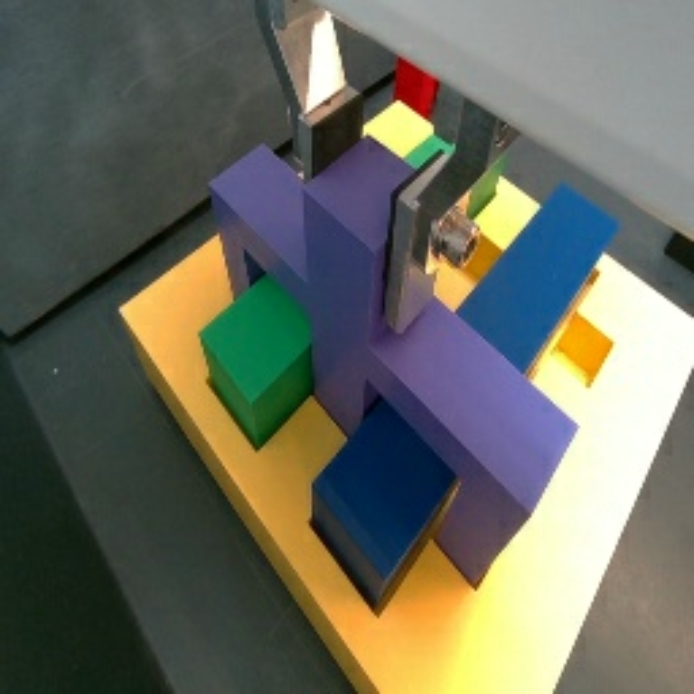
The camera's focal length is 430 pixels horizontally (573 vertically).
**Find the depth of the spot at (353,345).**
Close to 15.2 cm.

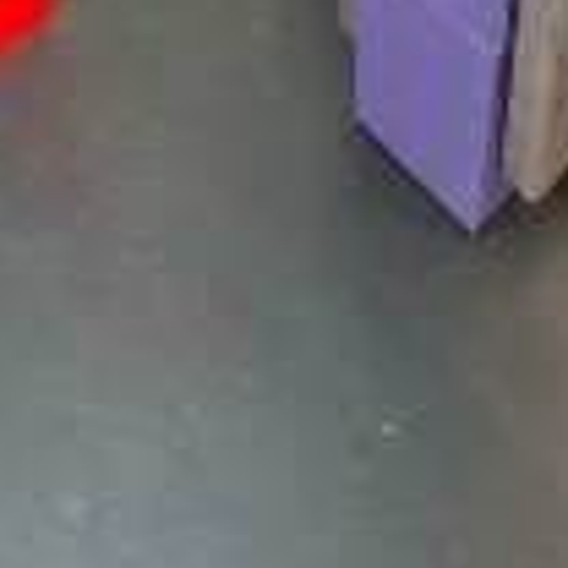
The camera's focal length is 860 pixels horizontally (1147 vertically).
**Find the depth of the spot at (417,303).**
Close to 13.7 cm.

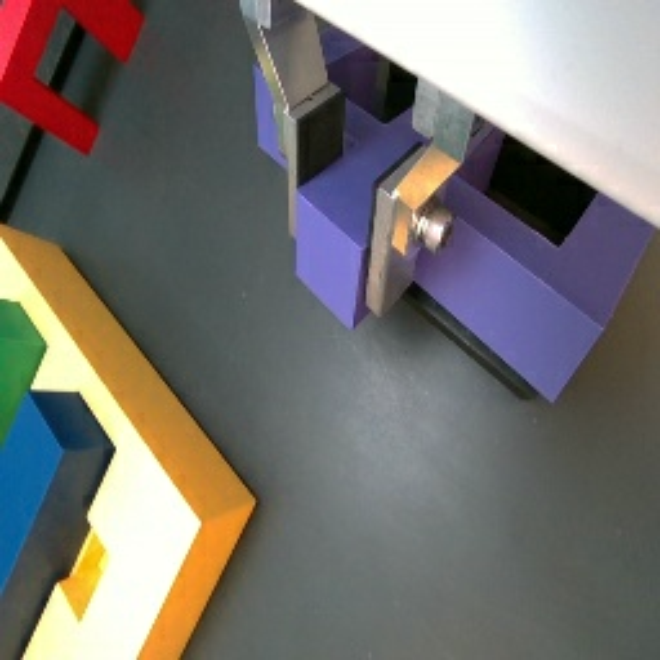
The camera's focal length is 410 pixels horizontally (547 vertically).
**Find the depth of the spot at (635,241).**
Close to 14.8 cm.

